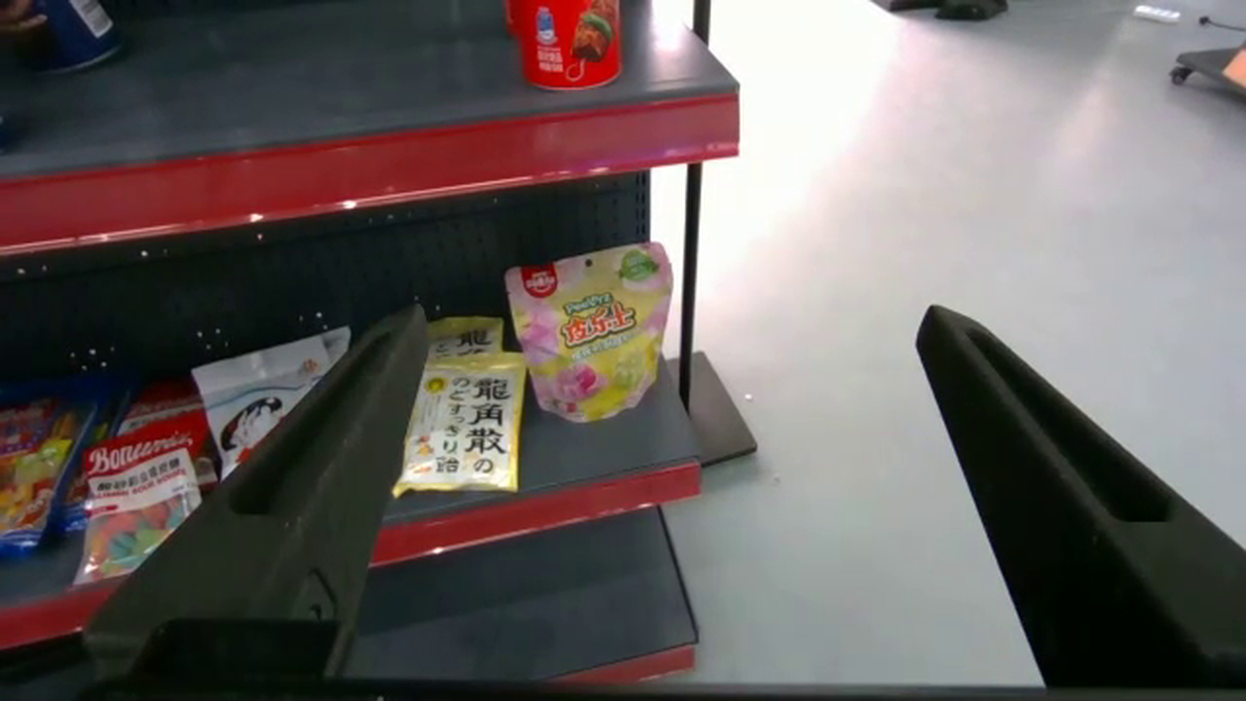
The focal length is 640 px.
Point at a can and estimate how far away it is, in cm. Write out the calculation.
Position in the image: (565, 28)
Edges: (520, 44), (620, 44)
Apparent size = 620 - 520 = 100 px
True size ≈ 6.2 cm
Depth = focal length * true size / apparent size = 640 * 6.2 / 100 = 39.7 cm
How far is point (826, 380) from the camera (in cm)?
155.7
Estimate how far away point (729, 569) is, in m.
1.214
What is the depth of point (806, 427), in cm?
145.3
